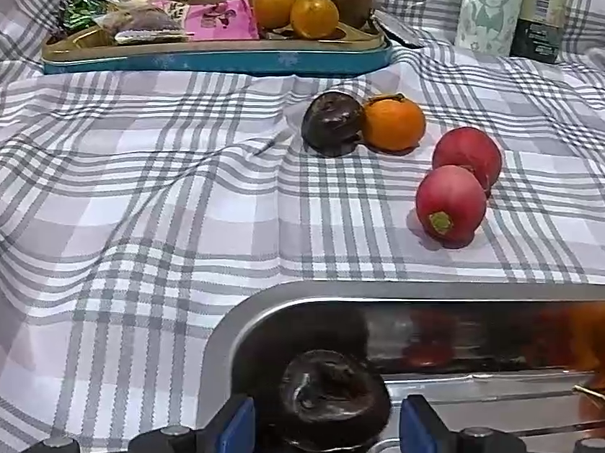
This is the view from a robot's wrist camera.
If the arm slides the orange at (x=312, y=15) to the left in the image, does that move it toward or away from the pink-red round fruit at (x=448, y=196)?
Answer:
away from
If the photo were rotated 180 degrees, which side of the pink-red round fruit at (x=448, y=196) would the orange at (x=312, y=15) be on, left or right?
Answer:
right
